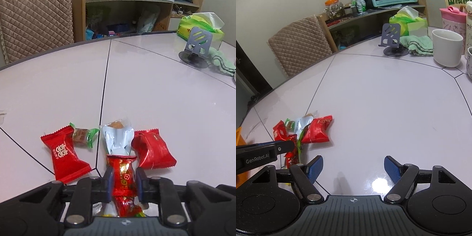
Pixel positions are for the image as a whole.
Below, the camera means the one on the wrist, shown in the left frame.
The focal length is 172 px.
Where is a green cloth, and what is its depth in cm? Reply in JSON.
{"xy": [222, 60], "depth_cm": 39.4}
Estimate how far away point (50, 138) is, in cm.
20.6
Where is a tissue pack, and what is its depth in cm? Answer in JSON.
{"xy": [199, 24], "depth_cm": 45.0}
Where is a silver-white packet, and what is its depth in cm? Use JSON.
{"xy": [117, 140], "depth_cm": 21.9}
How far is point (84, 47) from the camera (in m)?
0.42
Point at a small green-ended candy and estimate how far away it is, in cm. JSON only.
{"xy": [83, 138], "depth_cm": 22.6}
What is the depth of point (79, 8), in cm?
70.6
